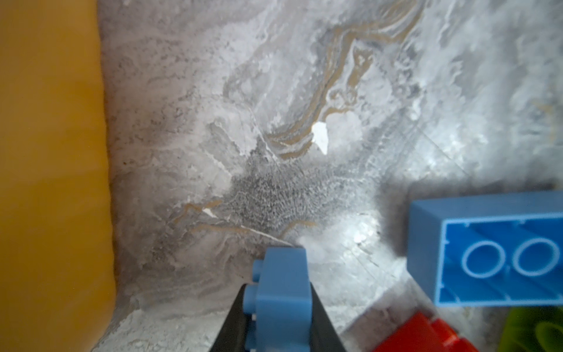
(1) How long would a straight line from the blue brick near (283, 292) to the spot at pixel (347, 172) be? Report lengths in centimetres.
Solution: 5.3
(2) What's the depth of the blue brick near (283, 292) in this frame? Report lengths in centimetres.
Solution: 6.9
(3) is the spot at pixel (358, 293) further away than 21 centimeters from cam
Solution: No
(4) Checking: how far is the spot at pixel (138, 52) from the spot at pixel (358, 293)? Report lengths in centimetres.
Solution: 14.4
